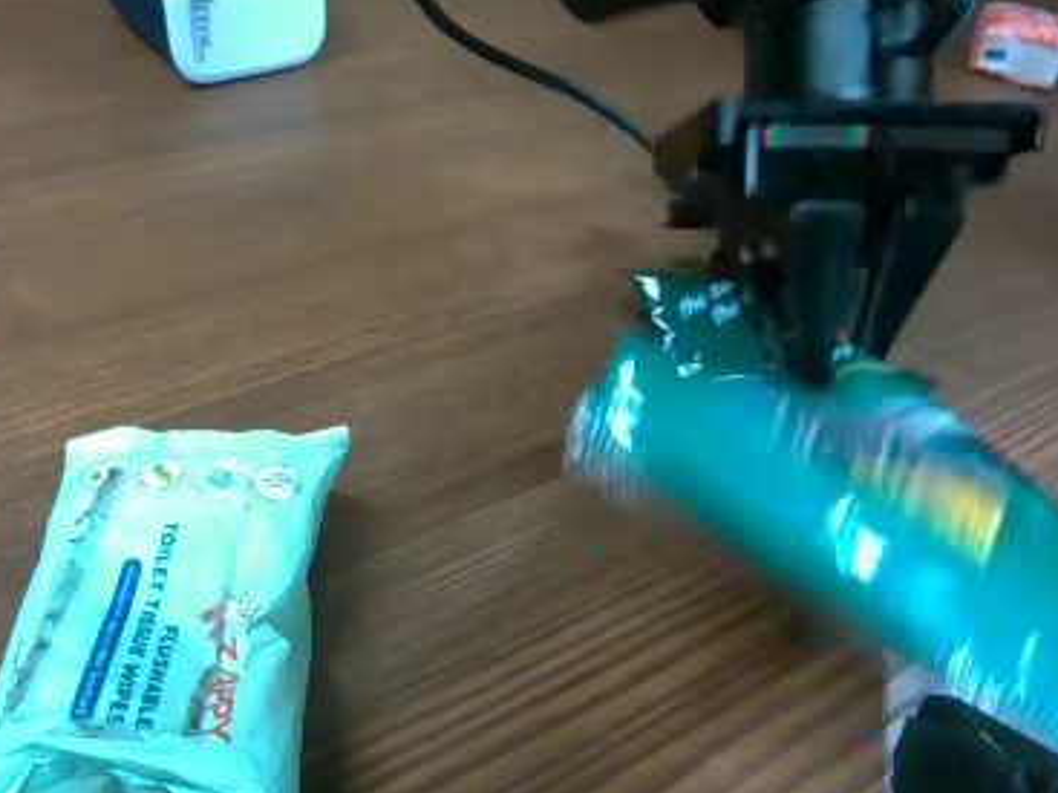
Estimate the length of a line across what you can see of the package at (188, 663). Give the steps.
Real span: about 6.6 cm
Endpoints: (13, 641), (308, 679)
Span in pixels = sqrt((308 - 13)^2 + (679 - 641)^2) = 297 px
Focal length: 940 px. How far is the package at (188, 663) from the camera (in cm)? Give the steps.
Distance from the camera = focal length * real span / span in pixels = 940 * 6.6 / 297 = 20.9 cm
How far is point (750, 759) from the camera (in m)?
0.24
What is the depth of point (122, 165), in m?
0.40
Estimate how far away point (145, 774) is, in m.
0.19
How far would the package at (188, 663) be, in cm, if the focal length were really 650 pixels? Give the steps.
Distance from the camera = focal length * real span / span in pixels = 650 * 6.6 / 297 = 14.4 cm
